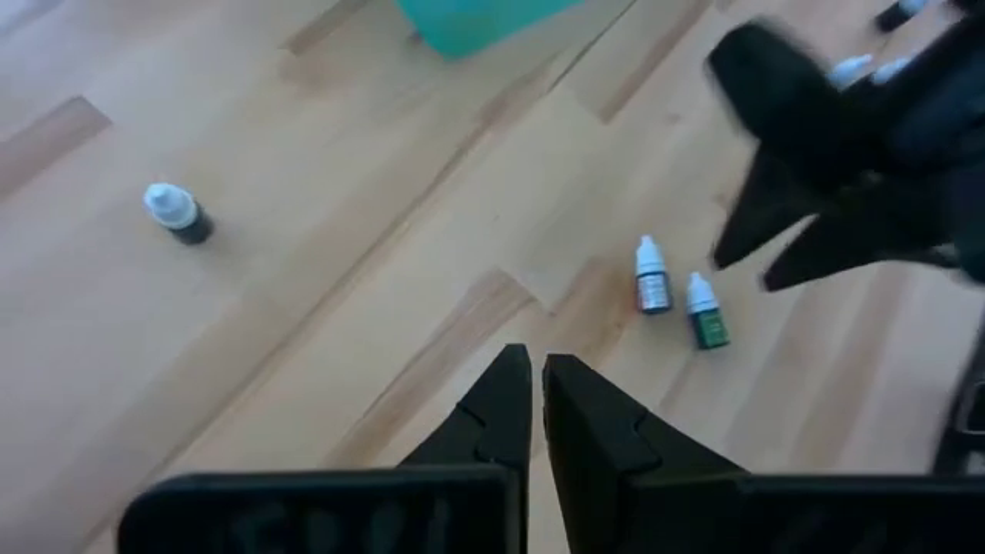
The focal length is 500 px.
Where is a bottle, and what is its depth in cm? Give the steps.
Position in the image: (173, 206)
Opposite edges: (164, 226), (193, 197)
Apparent size = sqrt((193 - 164)^2 + (226 - 197)^2) = 41 px
Physical size ≈ 1.8 cm
Distance = focal length * physical size / apparent size = 500 * 1.8 / 41 = 22.0 cm
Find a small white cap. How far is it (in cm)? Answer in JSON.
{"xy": [648, 253], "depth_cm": 30.5}
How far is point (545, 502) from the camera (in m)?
0.268
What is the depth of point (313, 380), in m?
0.252
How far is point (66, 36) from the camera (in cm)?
25.8
